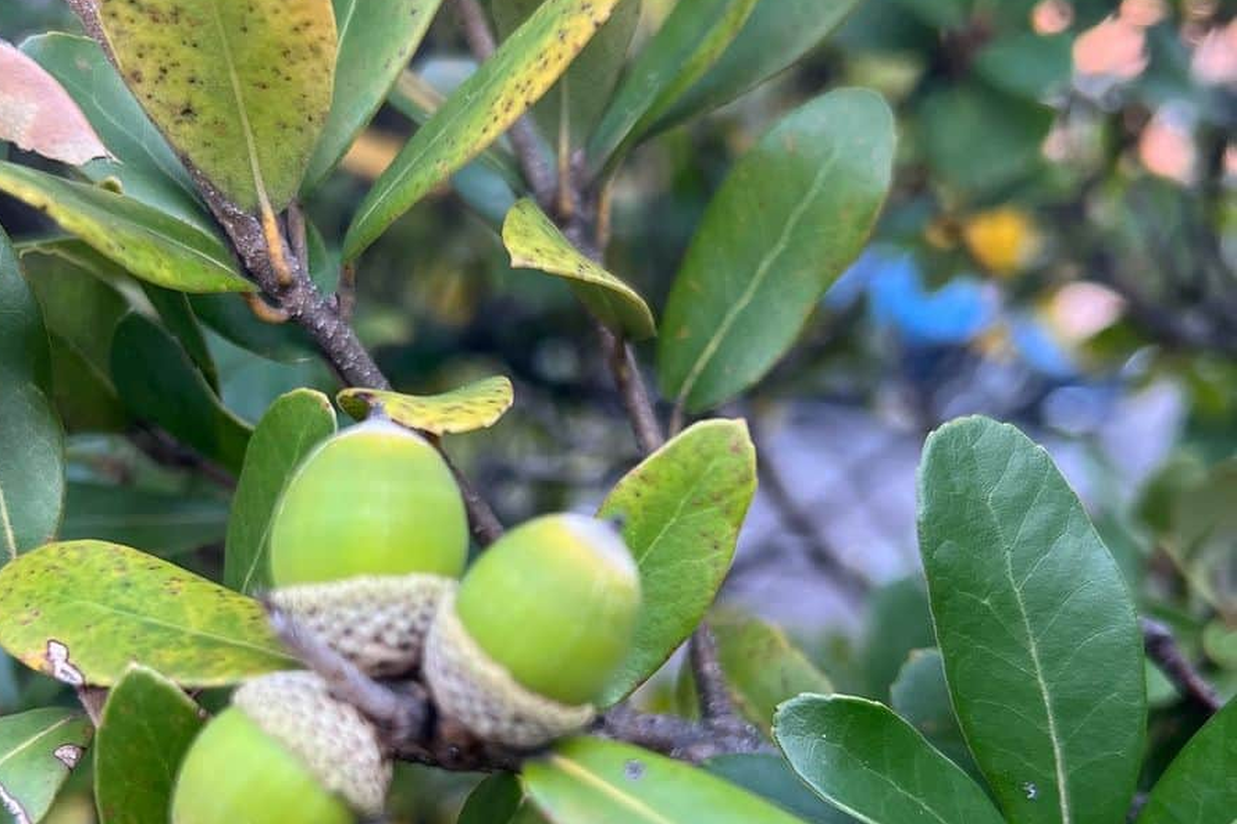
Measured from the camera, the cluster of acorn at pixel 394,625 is 16.8 centimeters away.
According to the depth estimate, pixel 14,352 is 21.3 centimeters from the camera.
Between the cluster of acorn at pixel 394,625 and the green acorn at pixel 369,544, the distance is 0.6 centimeters.
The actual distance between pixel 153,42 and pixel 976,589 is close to 8.3 centimeters.
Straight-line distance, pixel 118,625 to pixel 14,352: 4.5 centimeters.
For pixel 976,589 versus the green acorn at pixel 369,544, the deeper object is pixel 976,589.
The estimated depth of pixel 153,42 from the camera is 18.3 centimeters.
